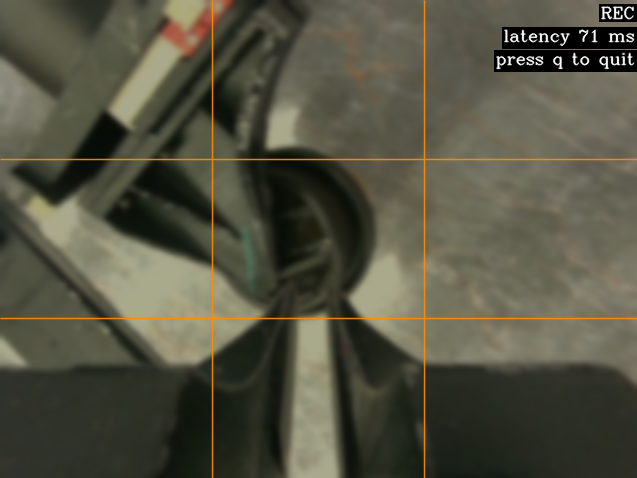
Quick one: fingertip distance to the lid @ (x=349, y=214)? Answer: 4.8 centimetres.
